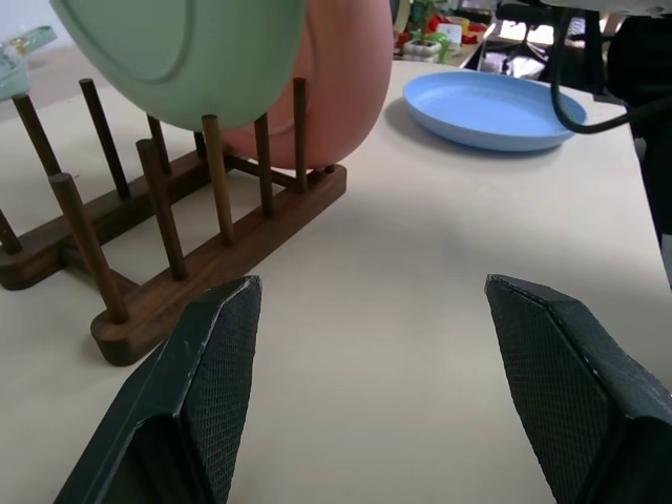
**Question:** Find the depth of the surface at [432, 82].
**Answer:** 51 cm or so.

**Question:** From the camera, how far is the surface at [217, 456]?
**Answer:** I'd estimate 7 cm.

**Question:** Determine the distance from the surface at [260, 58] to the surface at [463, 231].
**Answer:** My estimate is 18 cm.

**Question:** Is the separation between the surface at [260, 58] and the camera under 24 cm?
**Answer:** Yep

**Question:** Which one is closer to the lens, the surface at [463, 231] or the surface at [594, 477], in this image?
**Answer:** The surface at [594, 477] is the nearer one.

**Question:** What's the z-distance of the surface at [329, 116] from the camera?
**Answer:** Close to 26 cm.

